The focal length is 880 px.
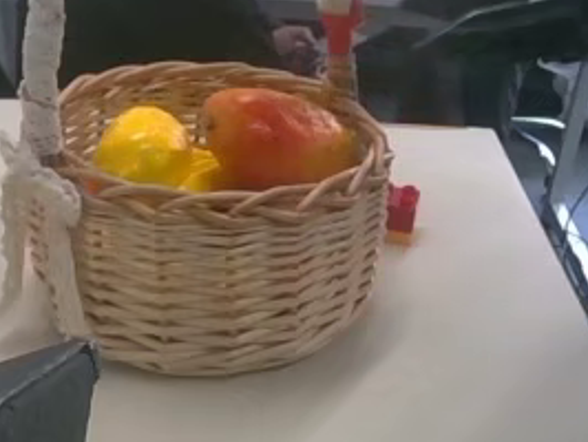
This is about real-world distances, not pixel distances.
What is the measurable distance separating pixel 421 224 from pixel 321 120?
154 mm

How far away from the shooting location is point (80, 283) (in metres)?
0.43

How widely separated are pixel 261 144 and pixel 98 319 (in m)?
0.13

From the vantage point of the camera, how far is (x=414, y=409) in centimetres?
43.1

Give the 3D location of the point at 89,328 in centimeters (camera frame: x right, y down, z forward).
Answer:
(-10.4, 5.5, 44.2)

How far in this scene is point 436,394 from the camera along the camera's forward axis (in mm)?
443

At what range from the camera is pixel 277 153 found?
0.47 meters

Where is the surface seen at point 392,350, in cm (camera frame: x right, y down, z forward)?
(5.3, 7.1, 47.2)

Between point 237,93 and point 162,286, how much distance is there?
133 mm

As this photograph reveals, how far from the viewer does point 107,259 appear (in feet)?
1.36

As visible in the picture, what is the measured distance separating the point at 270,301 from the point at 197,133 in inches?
7.79

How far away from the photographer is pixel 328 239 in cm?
43.4

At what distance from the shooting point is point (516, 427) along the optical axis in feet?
1.40

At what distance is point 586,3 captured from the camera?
1.345 ft

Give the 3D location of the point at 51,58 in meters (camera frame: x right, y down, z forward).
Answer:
(-0.104, -0.069, 0.381)

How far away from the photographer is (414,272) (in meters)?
0.55

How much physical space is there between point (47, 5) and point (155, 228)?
105 mm

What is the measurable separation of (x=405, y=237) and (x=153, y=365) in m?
0.22
